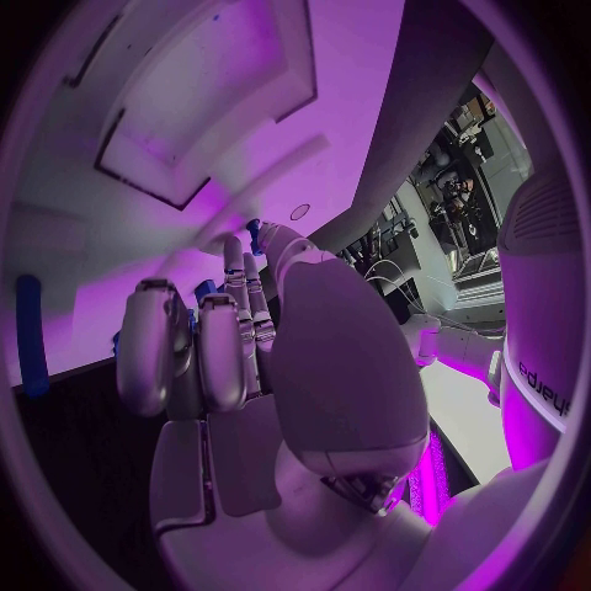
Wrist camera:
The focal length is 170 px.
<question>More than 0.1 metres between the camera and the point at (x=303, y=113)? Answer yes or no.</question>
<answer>no</answer>
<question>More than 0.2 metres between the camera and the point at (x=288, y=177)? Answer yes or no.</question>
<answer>no</answer>
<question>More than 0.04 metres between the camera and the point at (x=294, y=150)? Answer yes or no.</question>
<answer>yes</answer>
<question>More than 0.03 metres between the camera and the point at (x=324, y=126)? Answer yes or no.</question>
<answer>yes</answer>
